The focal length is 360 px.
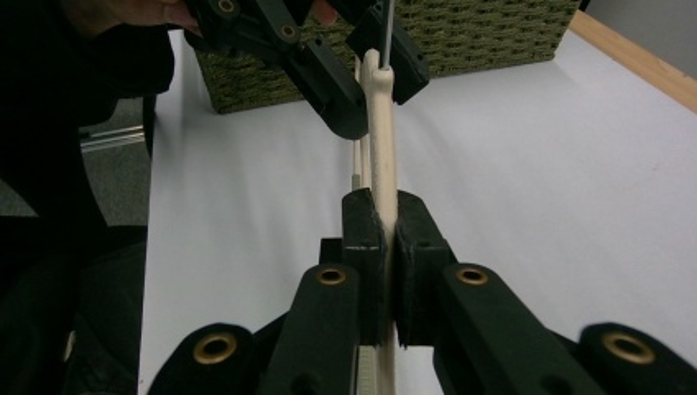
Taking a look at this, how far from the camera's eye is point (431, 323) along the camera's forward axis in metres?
0.079

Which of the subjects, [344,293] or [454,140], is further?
[454,140]

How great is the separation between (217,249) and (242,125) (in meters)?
0.133

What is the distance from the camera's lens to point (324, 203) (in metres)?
0.272

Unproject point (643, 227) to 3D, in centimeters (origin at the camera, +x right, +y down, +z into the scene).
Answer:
(21.4, 2.2, 25.7)

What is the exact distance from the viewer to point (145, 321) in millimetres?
213

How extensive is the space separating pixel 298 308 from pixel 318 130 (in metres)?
0.276

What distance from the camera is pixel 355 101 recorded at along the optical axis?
0.437ft

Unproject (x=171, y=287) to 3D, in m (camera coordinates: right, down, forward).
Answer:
(-0.112, 0.057, 0.227)

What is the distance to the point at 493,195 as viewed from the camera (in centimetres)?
27.6

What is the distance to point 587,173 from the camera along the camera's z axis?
29.1 cm

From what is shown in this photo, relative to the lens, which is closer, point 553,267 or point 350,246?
point 350,246

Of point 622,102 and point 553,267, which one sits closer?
point 553,267

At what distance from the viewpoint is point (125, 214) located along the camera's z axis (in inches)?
41.40

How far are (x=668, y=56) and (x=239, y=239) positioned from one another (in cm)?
156.1

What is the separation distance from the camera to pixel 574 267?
0.776 ft

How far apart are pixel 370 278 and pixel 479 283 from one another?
0.022 meters
